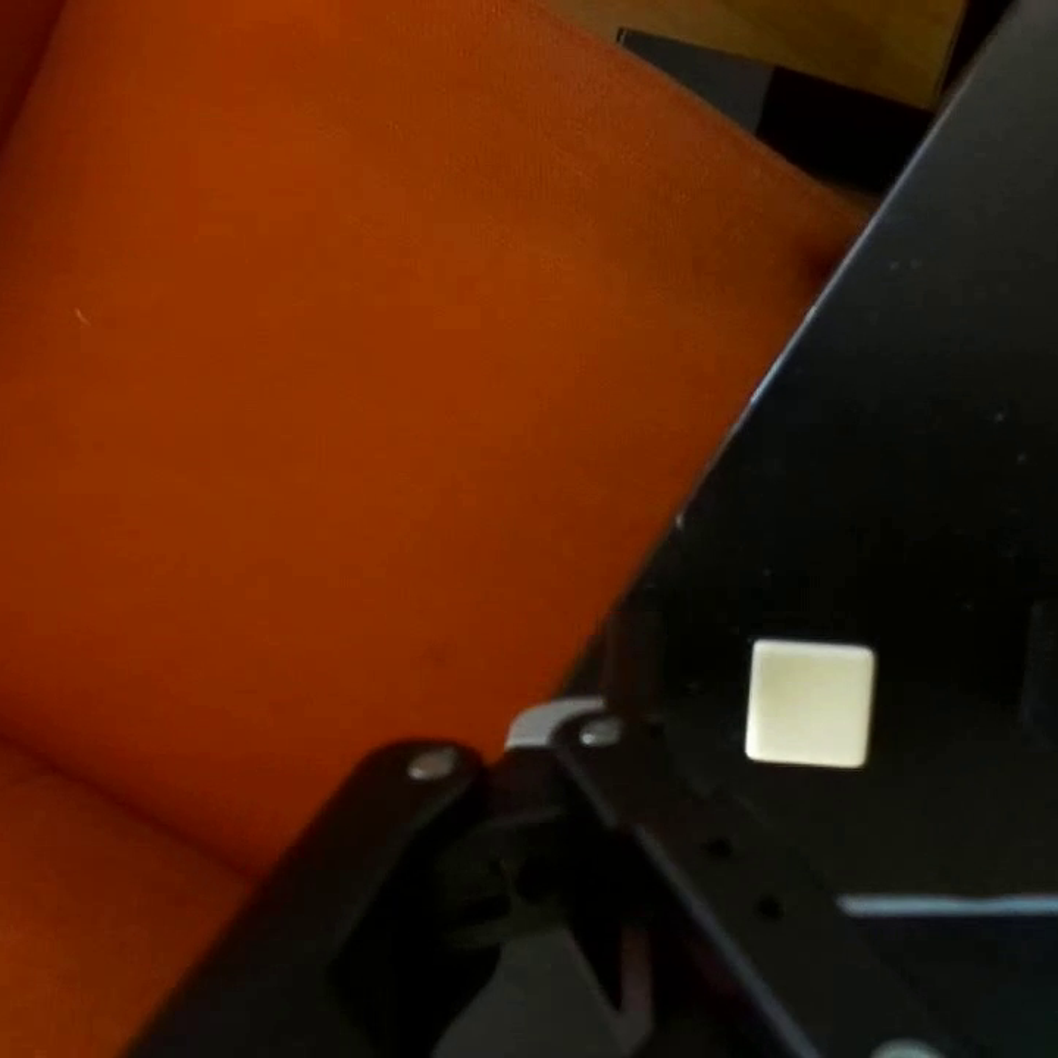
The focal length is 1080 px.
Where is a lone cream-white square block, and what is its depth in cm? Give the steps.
Position in the image: (811, 704)
Edges: (747, 699), (871, 708)
Span in pixels = √((871 - 747)² + (708 - 699)²) = 124 px
Actual span ≈ 2.0 cm
Distance = focal length × actual span / span in pixels = 1080 × 2.0 / 124 = 17.4 cm
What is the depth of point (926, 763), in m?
0.174
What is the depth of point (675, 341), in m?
0.592
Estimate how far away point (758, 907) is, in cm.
8.7
